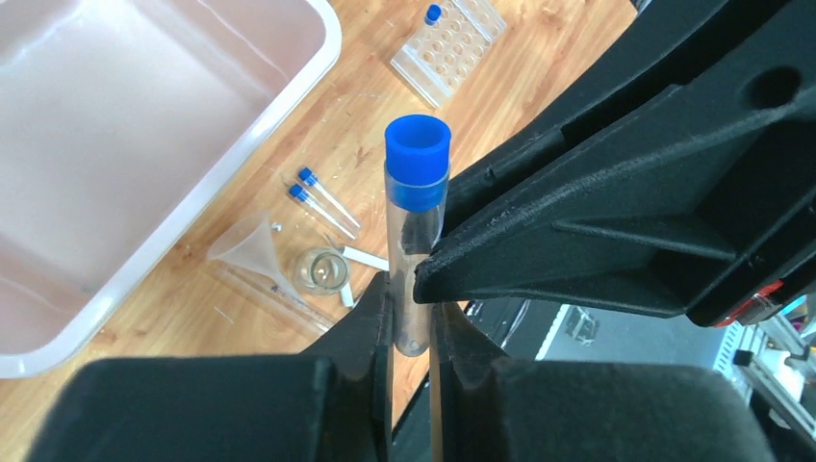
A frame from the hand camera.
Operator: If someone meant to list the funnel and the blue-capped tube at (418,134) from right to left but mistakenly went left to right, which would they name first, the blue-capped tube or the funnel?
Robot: The funnel
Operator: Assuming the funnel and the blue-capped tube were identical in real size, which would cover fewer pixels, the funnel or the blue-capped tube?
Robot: The funnel
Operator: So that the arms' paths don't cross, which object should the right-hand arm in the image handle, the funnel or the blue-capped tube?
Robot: The blue-capped tube
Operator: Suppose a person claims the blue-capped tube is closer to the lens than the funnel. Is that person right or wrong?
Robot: Right
